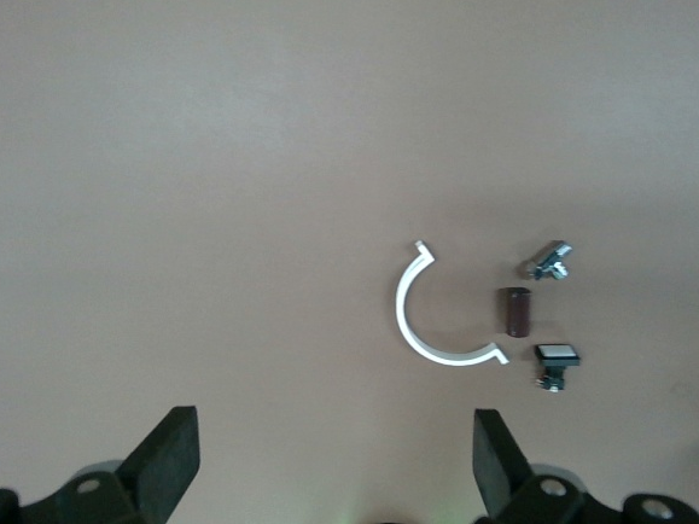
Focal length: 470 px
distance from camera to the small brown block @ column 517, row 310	59.8 centimeters
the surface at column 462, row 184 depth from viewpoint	58.9 centimeters
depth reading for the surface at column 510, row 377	64.3 centimeters
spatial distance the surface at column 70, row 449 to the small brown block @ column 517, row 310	69.3 centimeters
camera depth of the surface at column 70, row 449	72.6 centimeters
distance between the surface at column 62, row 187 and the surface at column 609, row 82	71.0 centimeters
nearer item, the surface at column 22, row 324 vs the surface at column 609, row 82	the surface at column 609, row 82
